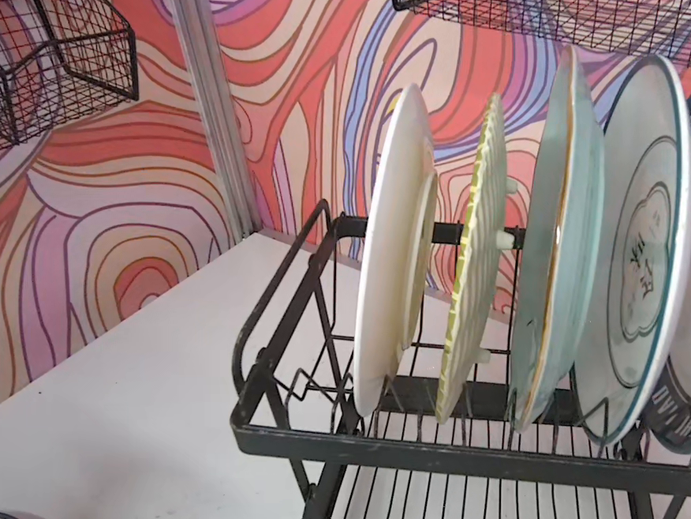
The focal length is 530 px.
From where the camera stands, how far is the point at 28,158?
732 mm

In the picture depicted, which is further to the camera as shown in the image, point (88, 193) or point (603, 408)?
point (88, 193)

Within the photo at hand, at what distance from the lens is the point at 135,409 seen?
0.65 metres

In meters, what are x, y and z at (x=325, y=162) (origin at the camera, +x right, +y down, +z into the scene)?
(-0.021, -0.129, 0.822)

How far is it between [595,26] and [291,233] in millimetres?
574

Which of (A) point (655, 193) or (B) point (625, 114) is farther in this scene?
(B) point (625, 114)

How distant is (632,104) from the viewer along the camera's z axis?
0.965ft

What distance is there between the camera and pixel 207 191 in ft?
3.02

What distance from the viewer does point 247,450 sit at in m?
0.28

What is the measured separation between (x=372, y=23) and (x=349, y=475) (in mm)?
484

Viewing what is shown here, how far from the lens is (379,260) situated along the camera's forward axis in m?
0.24

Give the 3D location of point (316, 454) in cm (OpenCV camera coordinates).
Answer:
(-1.3, 9.3, 27.1)

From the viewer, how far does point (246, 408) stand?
11.47 inches

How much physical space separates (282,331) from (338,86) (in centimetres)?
47.6

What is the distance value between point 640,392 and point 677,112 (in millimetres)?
111

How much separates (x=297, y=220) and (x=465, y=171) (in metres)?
0.33

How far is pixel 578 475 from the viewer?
0.23 meters

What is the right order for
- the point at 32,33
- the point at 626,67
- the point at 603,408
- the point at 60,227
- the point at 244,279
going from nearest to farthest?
the point at 603,408
the point at 626,67
the point at 32,33
the point at 60,227
the point at 244,279

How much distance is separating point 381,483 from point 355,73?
1.560 feet

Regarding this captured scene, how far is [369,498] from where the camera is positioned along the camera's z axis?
483 mm

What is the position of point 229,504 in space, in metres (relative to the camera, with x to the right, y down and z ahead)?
(-0.106, 0.221, 0.531)

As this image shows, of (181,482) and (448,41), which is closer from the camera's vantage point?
(181,482)

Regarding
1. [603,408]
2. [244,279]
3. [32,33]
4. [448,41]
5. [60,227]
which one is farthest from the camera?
[244,279]
